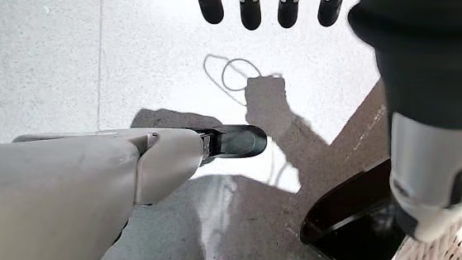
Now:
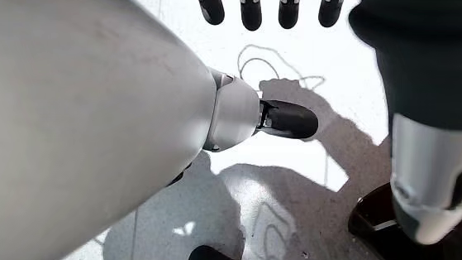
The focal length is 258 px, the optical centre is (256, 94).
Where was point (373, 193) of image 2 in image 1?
[321, 200]
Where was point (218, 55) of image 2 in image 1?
[165, 87]
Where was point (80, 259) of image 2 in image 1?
out of view
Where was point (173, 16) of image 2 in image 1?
[116, 53]
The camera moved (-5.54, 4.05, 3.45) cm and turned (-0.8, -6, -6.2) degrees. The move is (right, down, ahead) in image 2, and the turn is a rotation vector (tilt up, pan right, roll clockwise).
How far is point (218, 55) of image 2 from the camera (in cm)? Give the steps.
Same point in image 1: (165, 87)
Lens distortion: small
With the camera's turn undone = (165, 87) rotated by (0.8, 6, 6.2) degrees = (196, 76)
Shift in x = 196 - 218 = -22 px
Pixels from centre = 196 - 256 = -60 px
Depth = (focal length * move right - pixels from centre * move ahead) / shift = (258 * (-5.54) - (-60) * 3.45) / (-22) = (-1429.32 - (-207)) / (-22) = -1222.32 / (-22) = 55.6 cm
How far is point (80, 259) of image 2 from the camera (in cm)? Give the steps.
Same point in image 1: out of view, so can't triangulate
Depth by eye ≈ 50.4 cm
